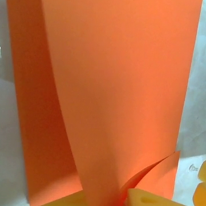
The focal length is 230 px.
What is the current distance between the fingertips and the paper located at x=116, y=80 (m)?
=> Approximately 0.051 m.
